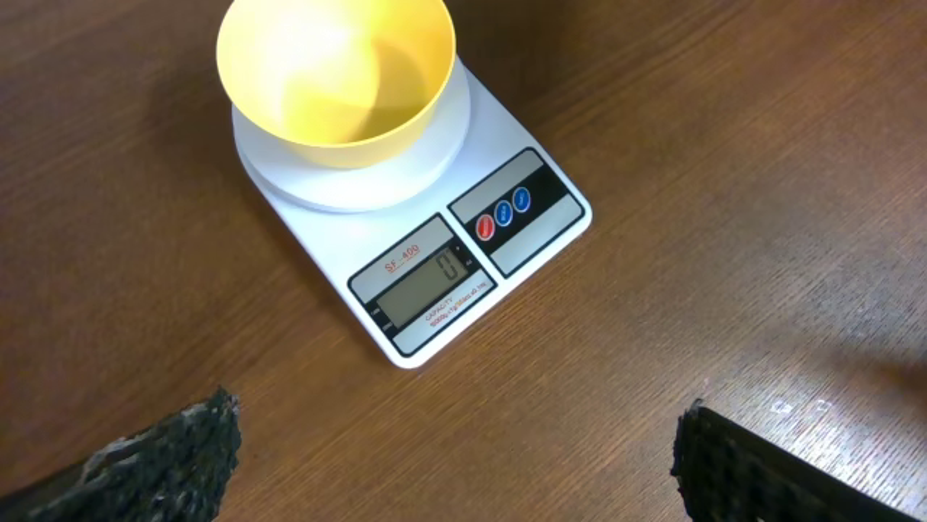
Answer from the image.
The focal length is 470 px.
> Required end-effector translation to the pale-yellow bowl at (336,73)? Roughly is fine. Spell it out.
Left by eight centimetres / up by five centimetres / forward by twenty-three centimetres.
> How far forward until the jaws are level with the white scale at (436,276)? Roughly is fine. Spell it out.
Seventeen centimetres.
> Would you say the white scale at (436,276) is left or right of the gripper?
Left.
